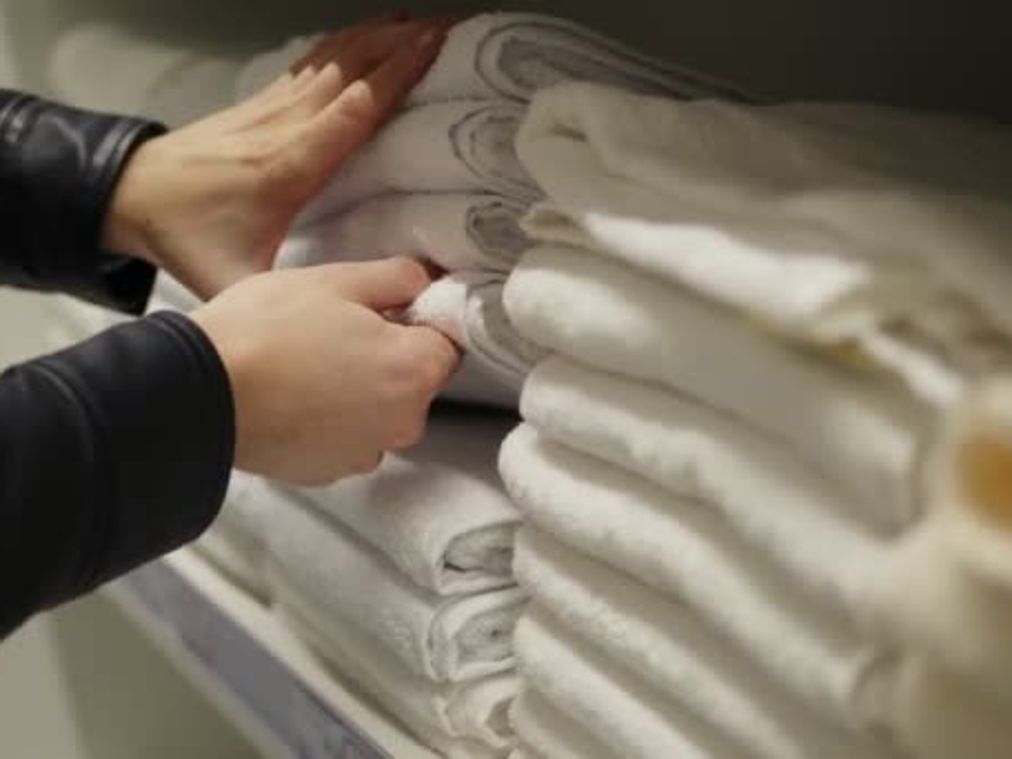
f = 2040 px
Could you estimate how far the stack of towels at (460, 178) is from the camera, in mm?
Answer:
approximately 1057 millimetres
